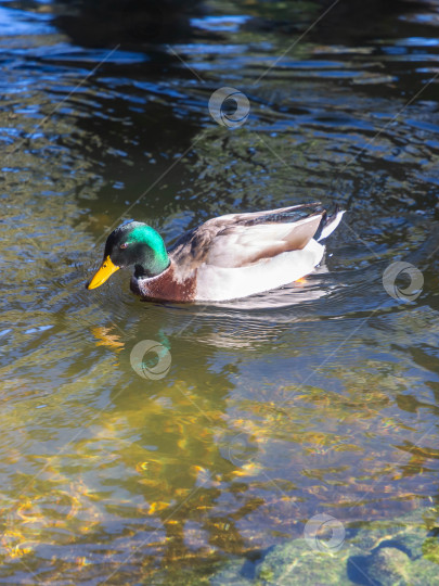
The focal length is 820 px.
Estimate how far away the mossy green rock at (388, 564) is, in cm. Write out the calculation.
Edges: (371, 566), (411, 566)
True size ≈ 18.7 cm
Apparent size = 411 − 371 = 40 px
Distance = focal length × true size / apparent size = 820 × 18.7 / 40 = 383.4 cm
